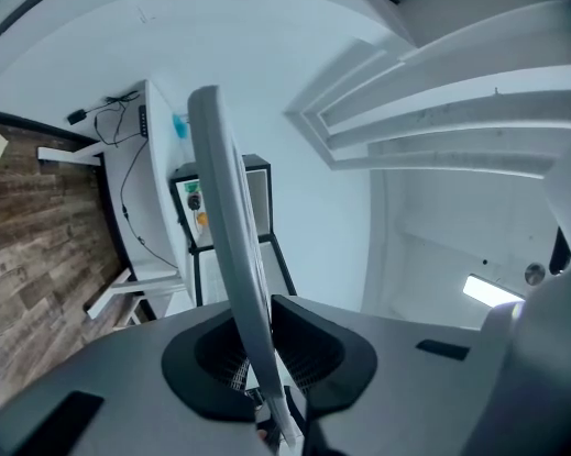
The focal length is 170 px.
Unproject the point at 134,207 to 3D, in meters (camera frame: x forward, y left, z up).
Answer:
(0.916, 1.087, 0.135)

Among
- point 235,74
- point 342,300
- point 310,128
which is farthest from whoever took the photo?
point 342,300

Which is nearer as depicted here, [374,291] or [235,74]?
[235,74]

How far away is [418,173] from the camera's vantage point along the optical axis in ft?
4.59

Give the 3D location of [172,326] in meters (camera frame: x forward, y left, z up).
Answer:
(0.063, 0.053, -0.049)

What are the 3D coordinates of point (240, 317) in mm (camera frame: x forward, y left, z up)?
(66, 19, -39)

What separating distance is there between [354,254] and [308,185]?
1029 mm

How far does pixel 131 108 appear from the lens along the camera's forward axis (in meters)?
0.66

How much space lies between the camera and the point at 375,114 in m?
0.99

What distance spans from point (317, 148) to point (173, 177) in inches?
47.07

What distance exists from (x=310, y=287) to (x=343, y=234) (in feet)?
2.21

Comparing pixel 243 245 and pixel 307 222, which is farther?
pixel 307 222

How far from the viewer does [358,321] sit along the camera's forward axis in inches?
2.94

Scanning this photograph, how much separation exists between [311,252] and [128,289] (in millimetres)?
1560

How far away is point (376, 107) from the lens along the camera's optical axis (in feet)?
2.79

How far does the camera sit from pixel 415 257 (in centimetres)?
165.3

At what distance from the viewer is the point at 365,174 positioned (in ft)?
5.37

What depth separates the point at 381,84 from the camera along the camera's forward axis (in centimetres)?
73.4

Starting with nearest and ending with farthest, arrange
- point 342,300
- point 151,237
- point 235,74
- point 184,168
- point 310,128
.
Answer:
point 235,74 < point 184,168 < point 151,237 < point 310,128 < point 342,300

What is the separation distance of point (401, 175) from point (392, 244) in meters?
0.82

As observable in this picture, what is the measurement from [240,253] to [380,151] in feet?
6.64

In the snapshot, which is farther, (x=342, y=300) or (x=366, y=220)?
(x=342, y=300)

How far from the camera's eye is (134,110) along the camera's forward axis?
0.68 m
